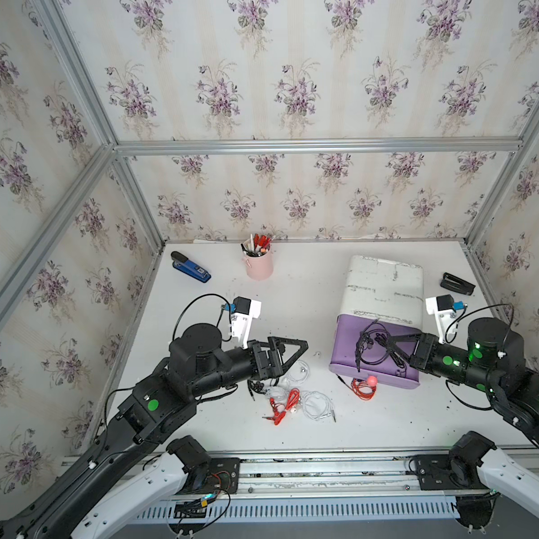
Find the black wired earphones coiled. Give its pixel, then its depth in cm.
(398, 364), 77.0 cm
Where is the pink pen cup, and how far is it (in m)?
(258, 267), 1.056 m
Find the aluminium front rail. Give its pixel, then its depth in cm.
(265, 476), 76.1 cm
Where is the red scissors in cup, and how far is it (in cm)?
(258, 241), 108.1 cm
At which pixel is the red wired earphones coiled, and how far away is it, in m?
(365, 389), 0.879 m
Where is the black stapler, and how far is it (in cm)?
(449, 280), 109.3 cm
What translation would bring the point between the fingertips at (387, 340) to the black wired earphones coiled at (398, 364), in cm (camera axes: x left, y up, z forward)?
-5.4, -8.2, 11.6
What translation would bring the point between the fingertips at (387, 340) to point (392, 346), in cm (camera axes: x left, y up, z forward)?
-0.5, -0.9, -1.7
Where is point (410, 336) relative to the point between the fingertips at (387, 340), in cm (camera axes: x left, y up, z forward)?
-3.2, 1.5, -3.8
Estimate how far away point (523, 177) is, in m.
0.998
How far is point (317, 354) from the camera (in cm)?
93.5
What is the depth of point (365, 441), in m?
0.795
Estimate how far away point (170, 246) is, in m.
1.250
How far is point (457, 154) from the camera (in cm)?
102.3
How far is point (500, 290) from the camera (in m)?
1.116
